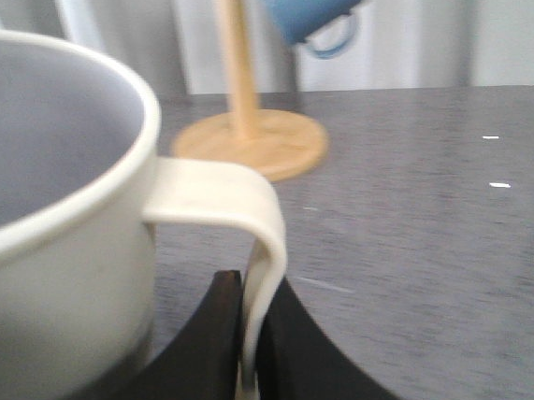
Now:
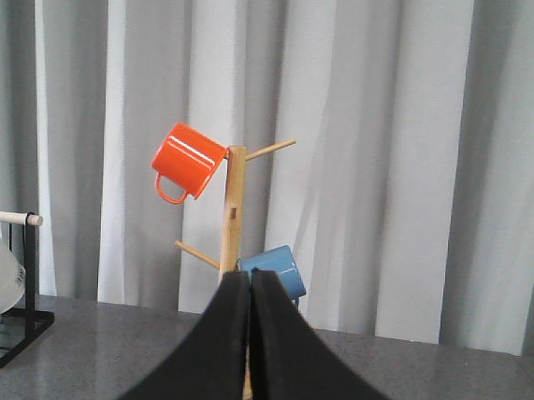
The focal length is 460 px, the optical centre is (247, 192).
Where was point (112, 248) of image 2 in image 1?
[81, 13]
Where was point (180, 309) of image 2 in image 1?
[194, 92]
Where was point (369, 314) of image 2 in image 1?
[464, 58]
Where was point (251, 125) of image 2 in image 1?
out of view
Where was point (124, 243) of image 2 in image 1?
[94, 0]
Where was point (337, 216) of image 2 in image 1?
out of view
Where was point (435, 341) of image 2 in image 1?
out of view
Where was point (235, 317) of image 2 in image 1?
on the gripper
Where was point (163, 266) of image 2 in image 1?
[159, 35]
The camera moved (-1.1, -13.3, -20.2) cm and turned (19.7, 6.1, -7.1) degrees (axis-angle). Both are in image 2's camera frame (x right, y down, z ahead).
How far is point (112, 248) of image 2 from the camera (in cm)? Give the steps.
Match in image 1: (81, 13)
Lens distortion: small
Corrected for the turn = (81, 13) rotated by (-19.7, -6.1, 7.1) degrees = (52, 155)
Parallax in y = 155 - 248 = -93 px
Pixels from centre = 155 - 192 = -37 px
Depth = (focal length * move down - pixels from centre * move ahead) / parallax = (460 * (-13.3) - (-37) * (-20.2)) / (-93) = (-6118 - 747.4) / (-93) = -6865.4 / (-93) = 73.8 cm
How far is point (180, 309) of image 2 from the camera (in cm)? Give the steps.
Match in image 1: (194, 92)
Lens distortion: small
Corrected for the turn = (194, 92) rotated by (-19.7, -6.1, 7.1) degrees = (148, 243)
Parallax in y = 243 - 309 = -66 px
Pixels from centre = 243 - 192 = 51 px
Depth = (focal length * move down - pixels from centre * move ahead) / parallax = (460 * (-13.3) - 51 * (-20.2)) / (-66) = (-6118 - (-1030.2)) / (-66) = -5087.8 / (-66) = 77.1 cm
